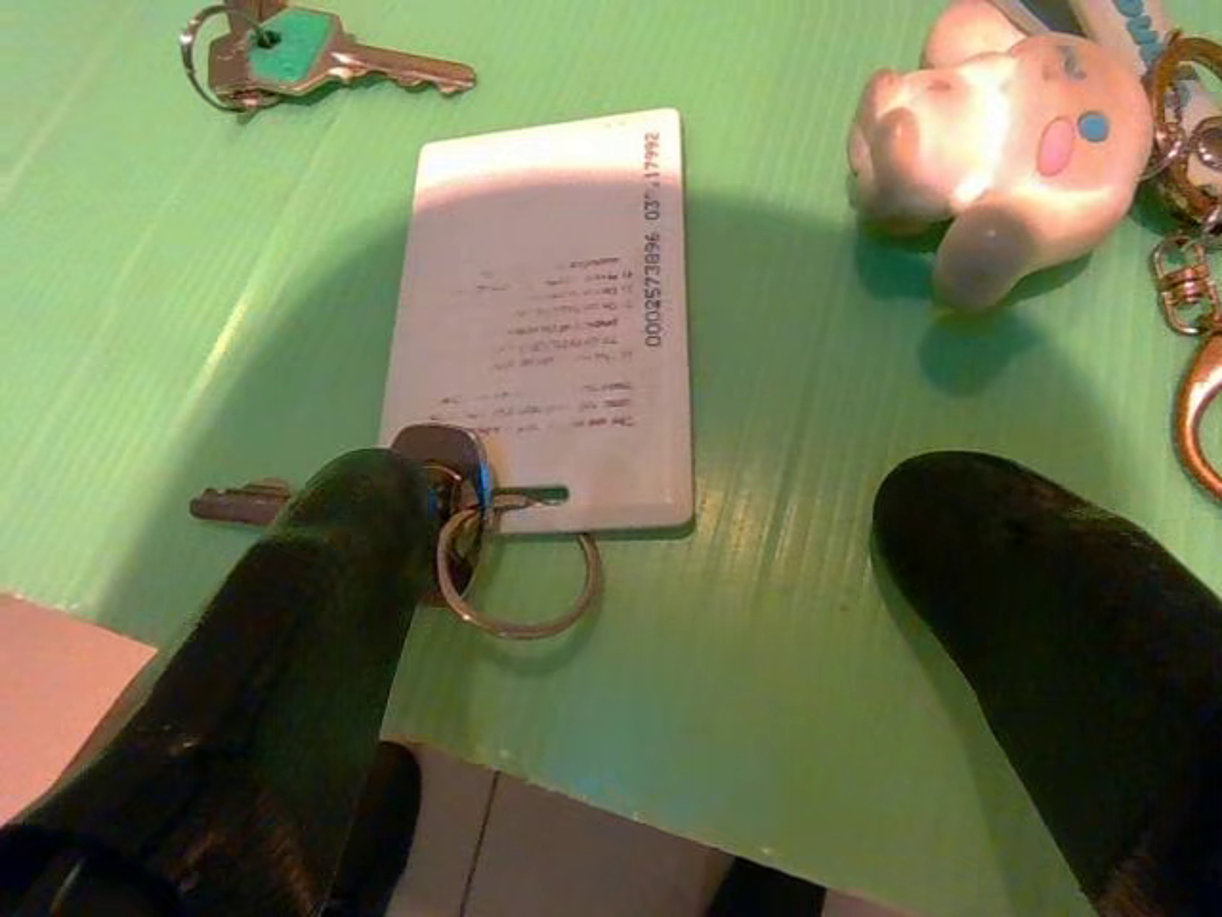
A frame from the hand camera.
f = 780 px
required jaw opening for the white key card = 4.8cm.
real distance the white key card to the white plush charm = 6.5cm.
